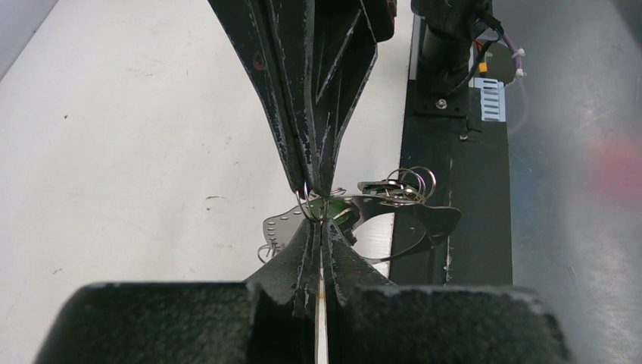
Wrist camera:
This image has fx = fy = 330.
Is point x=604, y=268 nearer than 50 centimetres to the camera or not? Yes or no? yes
